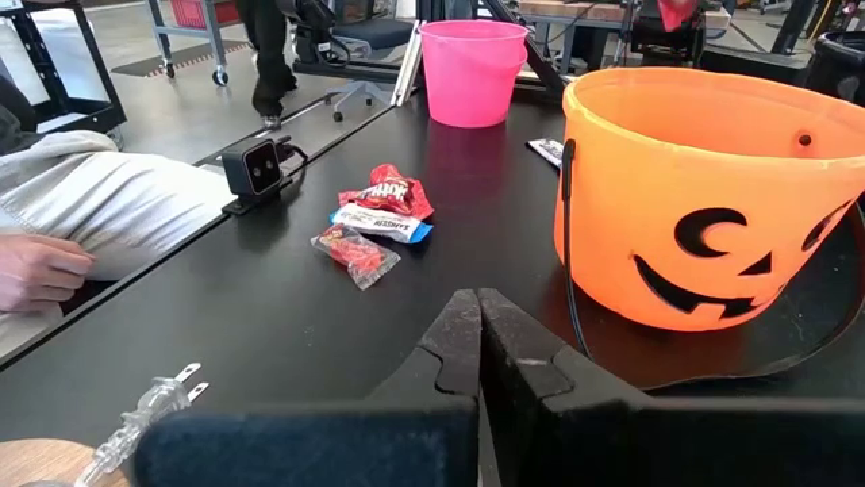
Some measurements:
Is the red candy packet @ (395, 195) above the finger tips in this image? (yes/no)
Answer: Yes.
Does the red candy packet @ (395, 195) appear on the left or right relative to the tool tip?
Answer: Left.
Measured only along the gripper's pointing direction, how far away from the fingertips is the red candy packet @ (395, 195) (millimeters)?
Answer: 289 mm.
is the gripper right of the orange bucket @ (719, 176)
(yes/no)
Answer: No.
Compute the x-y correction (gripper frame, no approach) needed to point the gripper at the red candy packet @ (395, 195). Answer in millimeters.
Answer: 43 mm to the left, 45 mm down.
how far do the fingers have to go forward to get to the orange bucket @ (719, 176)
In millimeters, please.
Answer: 109 mm.
